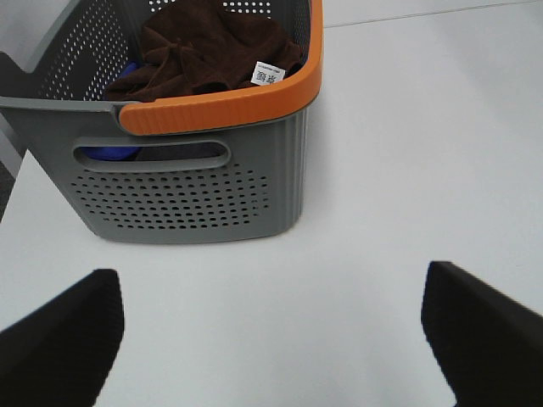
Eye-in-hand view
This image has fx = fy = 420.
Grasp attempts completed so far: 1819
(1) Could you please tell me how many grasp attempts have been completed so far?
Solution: 1819 grasp attempts
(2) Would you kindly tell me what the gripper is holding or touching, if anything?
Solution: Nothing at the moment
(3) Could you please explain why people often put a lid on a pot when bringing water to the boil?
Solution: A lid traps heat and steam, so the water boils sooner and less energy is used.
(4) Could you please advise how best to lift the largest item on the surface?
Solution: By its handles, keeping it level
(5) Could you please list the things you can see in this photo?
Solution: I can see a grey basket with an orange rim, a dark-brown cloth with a white label, something blue inside the basket, a white surface and two dark gripper fingers.
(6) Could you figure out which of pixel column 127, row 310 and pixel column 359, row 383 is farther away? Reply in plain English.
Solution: Pixel column 127, row 310, it's more distant.
